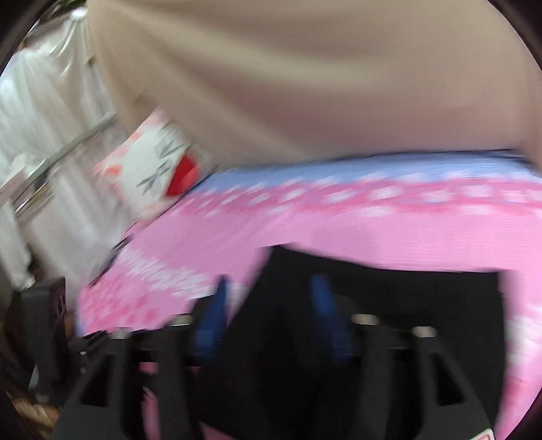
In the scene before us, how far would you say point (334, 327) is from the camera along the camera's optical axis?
75 millimetres

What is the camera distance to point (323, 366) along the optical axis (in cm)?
15.1

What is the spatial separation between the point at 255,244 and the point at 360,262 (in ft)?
0.58

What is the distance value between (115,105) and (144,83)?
202 millimetres

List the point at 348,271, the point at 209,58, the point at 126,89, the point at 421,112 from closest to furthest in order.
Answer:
the point at 348,271, the point at 421,112, the point at 209,58, the point at 126,89

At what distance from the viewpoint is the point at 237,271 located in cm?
32.0

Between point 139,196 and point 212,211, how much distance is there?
0.34 m

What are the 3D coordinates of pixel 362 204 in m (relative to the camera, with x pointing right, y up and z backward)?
(0.158, 0.040, -0.342)

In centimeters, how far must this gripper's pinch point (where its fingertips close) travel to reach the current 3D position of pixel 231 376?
12.1

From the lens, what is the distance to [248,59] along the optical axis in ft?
1.08

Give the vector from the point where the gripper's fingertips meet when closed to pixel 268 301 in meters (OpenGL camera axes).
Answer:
(-0.005, -0.054, -0.120)

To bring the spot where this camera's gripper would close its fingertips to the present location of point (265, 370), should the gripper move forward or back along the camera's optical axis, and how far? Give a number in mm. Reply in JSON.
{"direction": "forward", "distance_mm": 34}

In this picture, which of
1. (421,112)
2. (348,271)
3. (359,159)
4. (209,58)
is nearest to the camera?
(348,271)

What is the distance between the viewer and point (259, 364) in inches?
6.67

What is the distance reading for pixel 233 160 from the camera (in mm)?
676

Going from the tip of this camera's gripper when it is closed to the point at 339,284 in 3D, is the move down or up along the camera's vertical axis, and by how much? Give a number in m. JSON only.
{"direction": "down", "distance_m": 0.030}

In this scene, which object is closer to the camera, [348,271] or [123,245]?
[348,271]

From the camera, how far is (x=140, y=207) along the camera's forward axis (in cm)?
65.1

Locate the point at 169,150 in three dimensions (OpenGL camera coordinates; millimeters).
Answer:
(-362, 274, -643)

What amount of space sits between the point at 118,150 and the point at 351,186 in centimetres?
78.1

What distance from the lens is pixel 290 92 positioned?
360mm

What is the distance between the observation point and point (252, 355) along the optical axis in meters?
0.18

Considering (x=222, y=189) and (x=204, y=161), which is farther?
(x=204, y=161)

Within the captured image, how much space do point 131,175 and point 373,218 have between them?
73.6 centimetres

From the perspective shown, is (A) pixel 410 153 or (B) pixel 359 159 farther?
(B) pixel 359 159

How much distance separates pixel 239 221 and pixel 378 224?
0.27 meters

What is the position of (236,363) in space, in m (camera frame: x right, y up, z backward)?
(-0.036, -0.135, -0.177)
